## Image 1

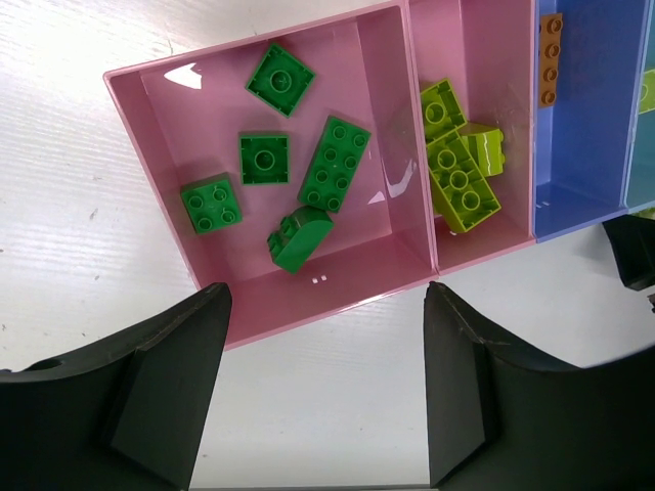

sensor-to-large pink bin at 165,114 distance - 25.5 centimetres.
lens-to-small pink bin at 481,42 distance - 26.3 centimetres.
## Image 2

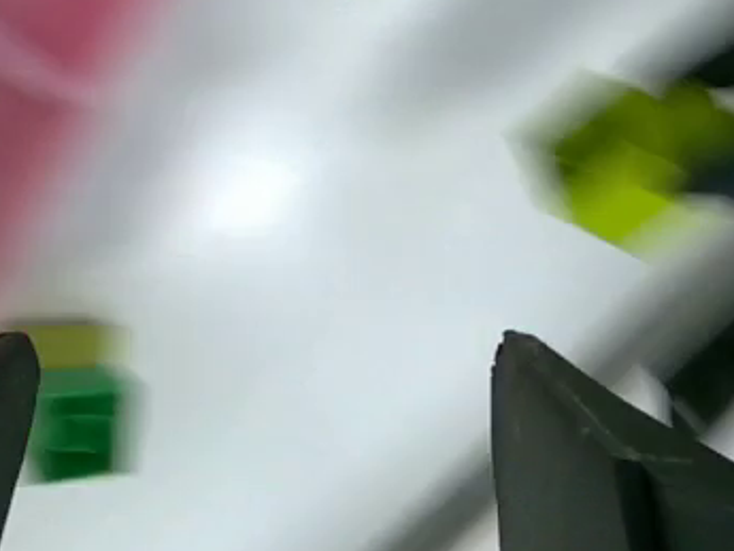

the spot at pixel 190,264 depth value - 33.7 centimetres.
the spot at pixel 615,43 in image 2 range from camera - 47.4 centimetres.
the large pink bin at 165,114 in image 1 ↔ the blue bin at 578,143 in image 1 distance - 30.1 centimetres.
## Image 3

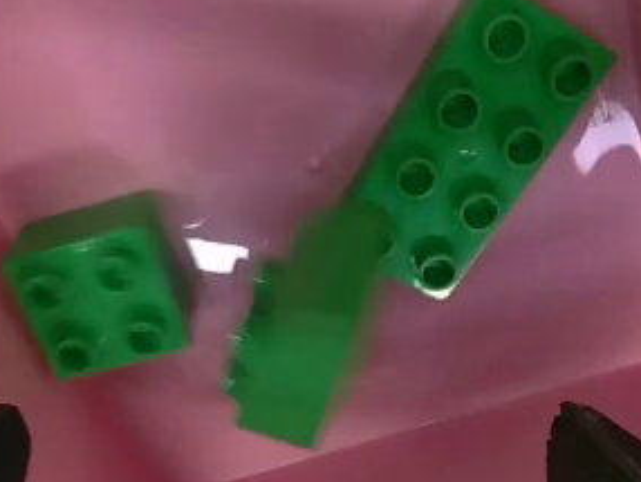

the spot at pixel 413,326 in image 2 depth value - 43.3 centimetres.
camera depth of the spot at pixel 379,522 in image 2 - 45.9 centimetres.
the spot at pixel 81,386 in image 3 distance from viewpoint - 20.8 centimetres.
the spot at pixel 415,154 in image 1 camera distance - 23.9 centimetres.
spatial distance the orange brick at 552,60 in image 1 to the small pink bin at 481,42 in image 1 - 7.0 centimetres.
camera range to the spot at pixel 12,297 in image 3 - 19.0 centimetres.
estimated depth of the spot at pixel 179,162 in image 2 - 32.2 centimetres.
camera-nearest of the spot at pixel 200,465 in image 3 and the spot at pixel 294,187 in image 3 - The spot at pixel 294,187 in image 3.
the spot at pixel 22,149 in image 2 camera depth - 21.6 centimetres.
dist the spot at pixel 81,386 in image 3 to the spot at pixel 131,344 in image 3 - 2.7 centimetres.
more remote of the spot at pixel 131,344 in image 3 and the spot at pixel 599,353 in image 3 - The spot at pixel 599,353 in image 3.
